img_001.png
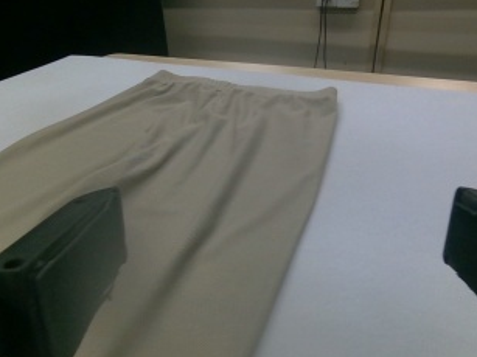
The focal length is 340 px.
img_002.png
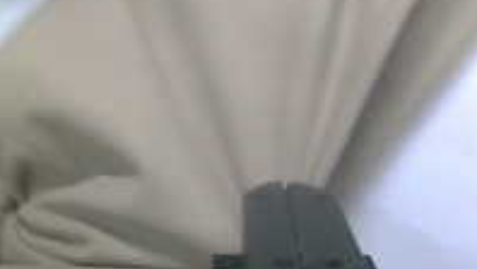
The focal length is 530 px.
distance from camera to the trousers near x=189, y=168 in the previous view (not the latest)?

29cm

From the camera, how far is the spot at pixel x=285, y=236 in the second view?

9cm

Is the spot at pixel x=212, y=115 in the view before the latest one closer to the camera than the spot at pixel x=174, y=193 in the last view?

No

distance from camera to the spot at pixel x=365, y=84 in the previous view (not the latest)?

43cm

